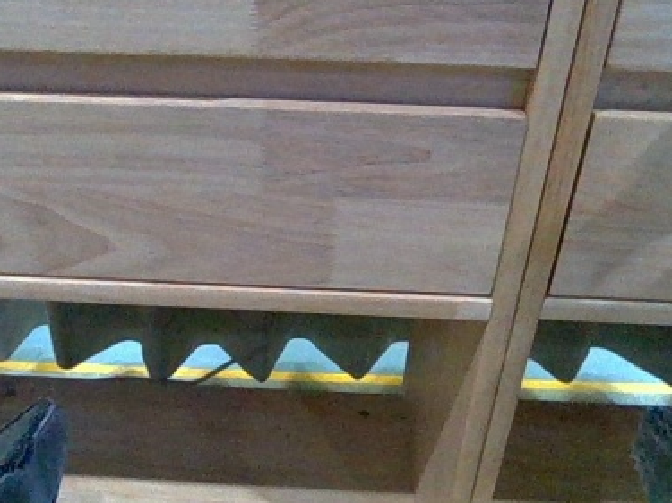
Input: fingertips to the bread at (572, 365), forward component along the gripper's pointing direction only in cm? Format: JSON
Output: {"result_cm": null}
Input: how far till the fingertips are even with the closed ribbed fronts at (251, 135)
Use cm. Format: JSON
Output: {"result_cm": null}
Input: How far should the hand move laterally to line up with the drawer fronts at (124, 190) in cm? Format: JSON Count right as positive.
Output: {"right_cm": -10.9}
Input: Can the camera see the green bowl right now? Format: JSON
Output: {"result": false}
